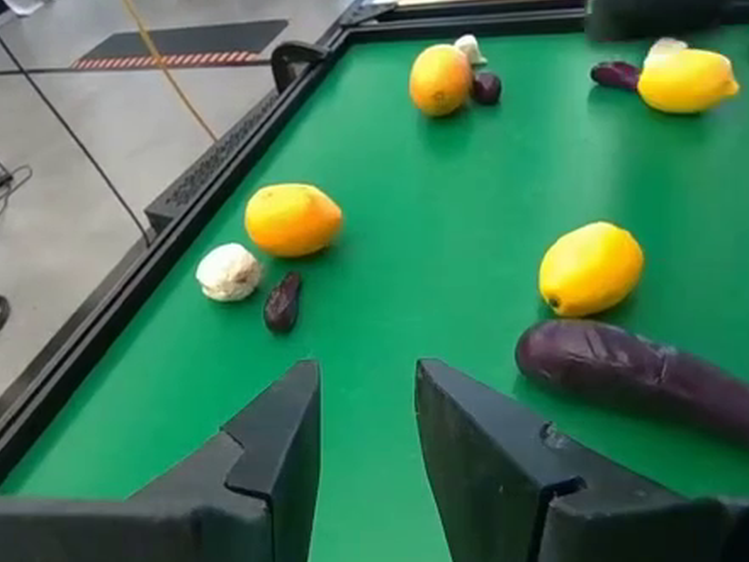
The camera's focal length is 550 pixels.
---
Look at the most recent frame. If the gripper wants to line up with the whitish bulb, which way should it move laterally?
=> Left.
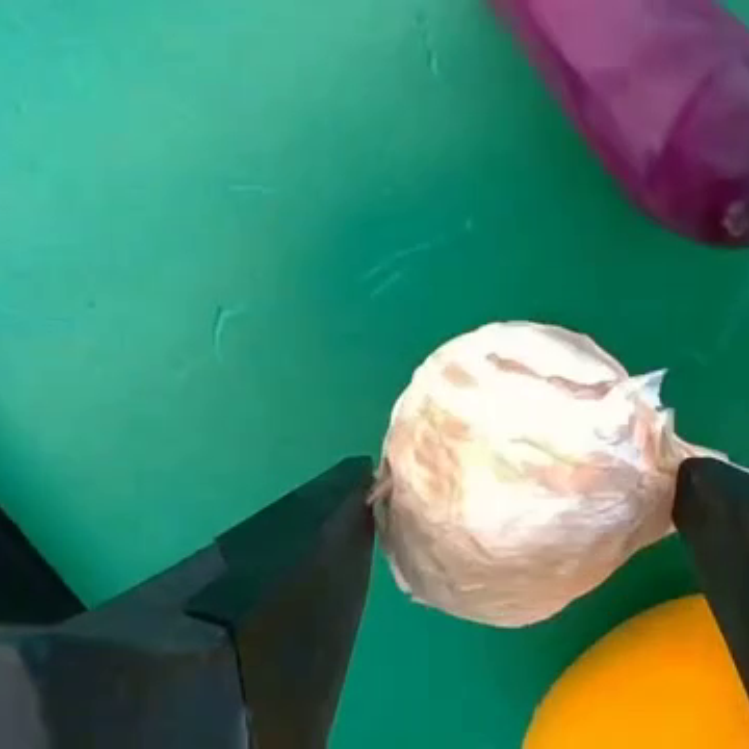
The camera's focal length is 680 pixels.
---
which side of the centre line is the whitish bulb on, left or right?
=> Right.
